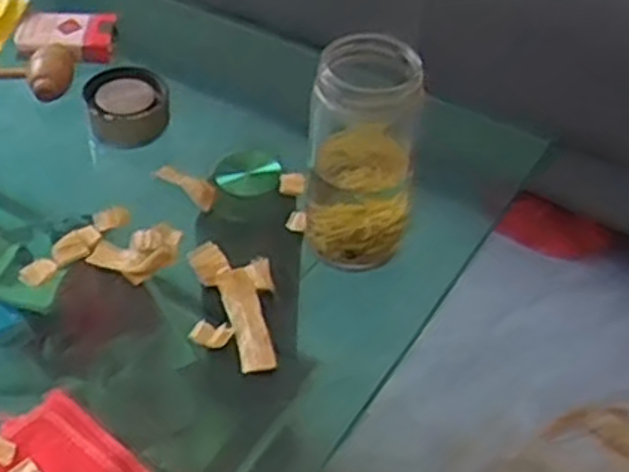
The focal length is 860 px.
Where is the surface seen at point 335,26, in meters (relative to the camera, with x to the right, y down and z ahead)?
(0.026, -0.266, 1.091)

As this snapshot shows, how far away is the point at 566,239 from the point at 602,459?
0.37 meters

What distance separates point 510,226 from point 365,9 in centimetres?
45.0

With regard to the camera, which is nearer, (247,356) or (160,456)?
(247,356)

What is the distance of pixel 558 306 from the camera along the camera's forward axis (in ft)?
4.05

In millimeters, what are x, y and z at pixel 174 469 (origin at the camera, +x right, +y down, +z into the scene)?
(-138, 230, 841)

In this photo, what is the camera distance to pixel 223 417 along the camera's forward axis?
0.84 meters

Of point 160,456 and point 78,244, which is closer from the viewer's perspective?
point 78,244

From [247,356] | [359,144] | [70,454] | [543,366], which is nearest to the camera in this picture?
[70,454]

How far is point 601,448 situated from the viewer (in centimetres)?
104.4

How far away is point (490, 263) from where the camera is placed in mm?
1196

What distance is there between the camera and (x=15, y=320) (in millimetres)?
852

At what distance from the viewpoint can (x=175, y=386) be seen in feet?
2.69

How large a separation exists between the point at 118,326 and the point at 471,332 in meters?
0.57

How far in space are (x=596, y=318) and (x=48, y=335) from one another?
0.78 metres

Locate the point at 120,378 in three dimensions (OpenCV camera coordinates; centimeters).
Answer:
(-18.2, 13.4, 79.9)

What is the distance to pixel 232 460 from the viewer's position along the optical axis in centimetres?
85.1

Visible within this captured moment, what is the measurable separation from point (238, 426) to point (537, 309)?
1.806ft

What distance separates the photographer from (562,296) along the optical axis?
48.89 inches

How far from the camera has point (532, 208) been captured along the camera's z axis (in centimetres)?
125.0

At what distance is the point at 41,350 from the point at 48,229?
15.4 cm

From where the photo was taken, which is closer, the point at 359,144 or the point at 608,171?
the point at 359,144

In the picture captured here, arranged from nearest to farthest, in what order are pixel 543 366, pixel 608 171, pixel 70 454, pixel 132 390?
pixel 70 454 → pixel 132 390 → pixel 608 171 → pixel 543 366
